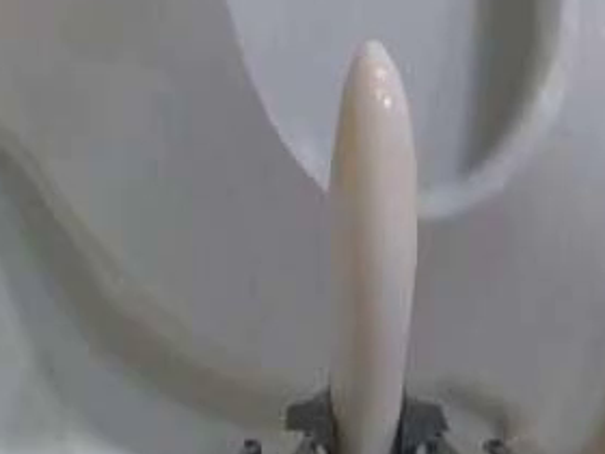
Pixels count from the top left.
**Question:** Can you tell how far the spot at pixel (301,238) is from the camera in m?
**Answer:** 0.276 metres

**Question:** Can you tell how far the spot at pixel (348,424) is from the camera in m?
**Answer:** 0.175 metres

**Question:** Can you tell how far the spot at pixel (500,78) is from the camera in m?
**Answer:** 0.344 metres

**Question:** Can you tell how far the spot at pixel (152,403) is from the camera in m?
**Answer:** 0.279 metres

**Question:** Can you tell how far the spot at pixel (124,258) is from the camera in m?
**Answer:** 0.254 metres

